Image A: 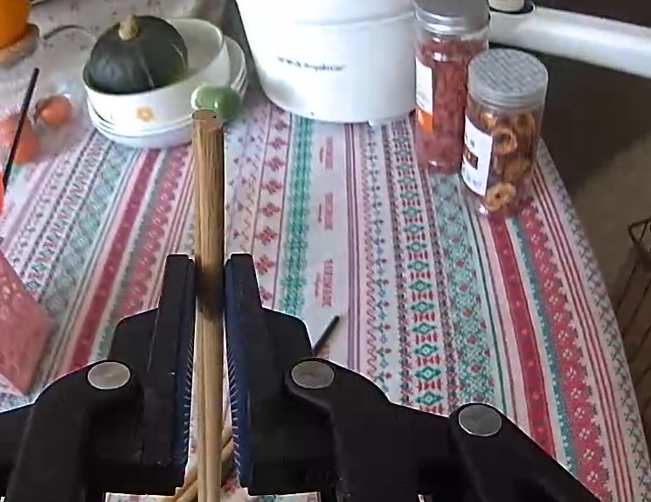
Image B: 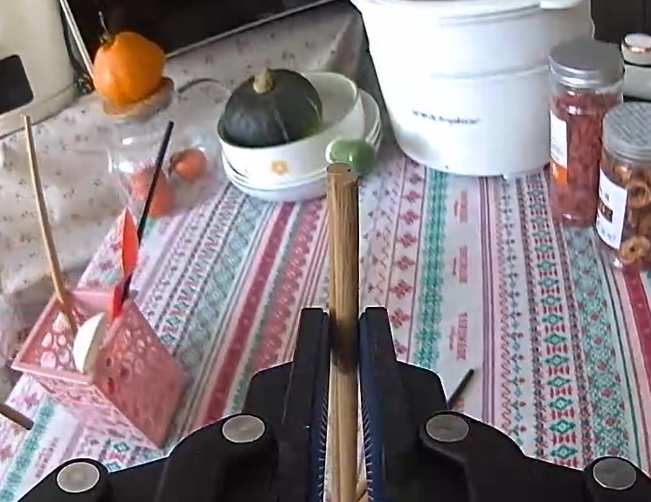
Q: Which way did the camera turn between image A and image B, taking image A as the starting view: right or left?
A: Left
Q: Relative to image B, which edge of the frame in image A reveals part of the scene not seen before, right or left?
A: Right
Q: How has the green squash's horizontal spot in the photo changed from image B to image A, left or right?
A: Left
